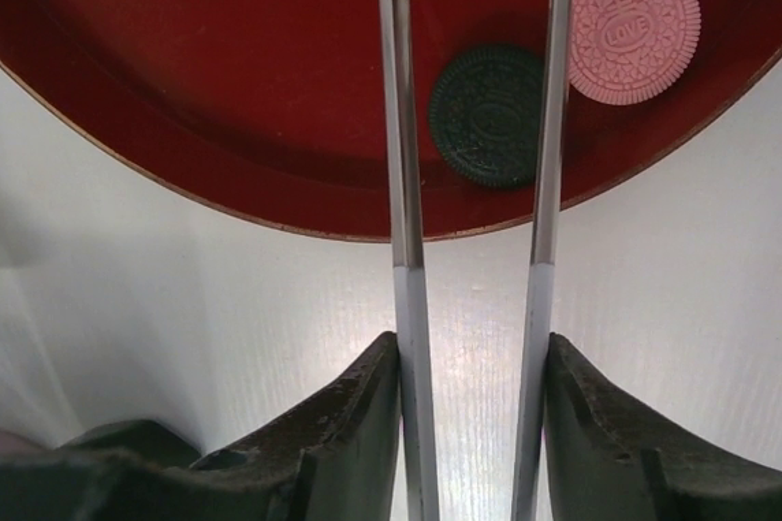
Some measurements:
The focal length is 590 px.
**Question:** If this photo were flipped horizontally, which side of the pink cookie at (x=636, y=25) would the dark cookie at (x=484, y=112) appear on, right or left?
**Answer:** Right.

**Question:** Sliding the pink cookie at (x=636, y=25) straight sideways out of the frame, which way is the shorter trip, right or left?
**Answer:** Right.

